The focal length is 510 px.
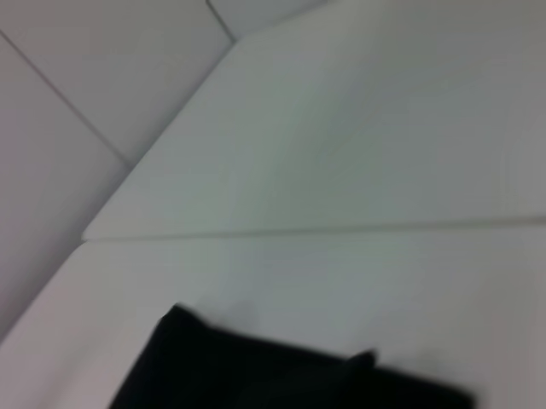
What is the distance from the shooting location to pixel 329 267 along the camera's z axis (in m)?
0.460

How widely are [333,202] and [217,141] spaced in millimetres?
338

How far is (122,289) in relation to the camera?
2.120ft

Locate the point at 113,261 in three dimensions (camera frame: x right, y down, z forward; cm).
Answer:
(-22.8, 7.6, 71.7)

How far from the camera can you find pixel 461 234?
404mm

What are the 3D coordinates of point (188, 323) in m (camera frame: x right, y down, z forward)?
(-0.086, 0.114, 0.503)

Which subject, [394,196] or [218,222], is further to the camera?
[218,222]

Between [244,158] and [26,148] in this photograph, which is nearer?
[244,158]

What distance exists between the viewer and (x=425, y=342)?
35.4cm

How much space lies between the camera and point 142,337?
0.549 meters

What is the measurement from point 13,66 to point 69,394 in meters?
0.524

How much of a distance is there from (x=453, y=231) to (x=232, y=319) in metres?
0.214

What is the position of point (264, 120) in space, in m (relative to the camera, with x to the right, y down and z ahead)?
(-0.021, -0.127, 0.769)

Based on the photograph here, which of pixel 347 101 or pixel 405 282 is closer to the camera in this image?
pixel 405 282

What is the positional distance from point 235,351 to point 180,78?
28.50 inches

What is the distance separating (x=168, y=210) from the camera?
0.732 meters

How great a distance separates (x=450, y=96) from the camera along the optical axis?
54.9 centimetres

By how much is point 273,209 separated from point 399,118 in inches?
6.78

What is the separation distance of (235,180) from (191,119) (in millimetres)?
310

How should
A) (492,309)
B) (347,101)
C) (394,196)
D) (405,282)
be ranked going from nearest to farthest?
(492,309)
(405,282)
(394,196)
(347,101)

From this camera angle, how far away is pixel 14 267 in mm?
816

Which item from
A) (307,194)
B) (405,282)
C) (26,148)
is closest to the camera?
(405,282)

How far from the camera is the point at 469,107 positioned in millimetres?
518
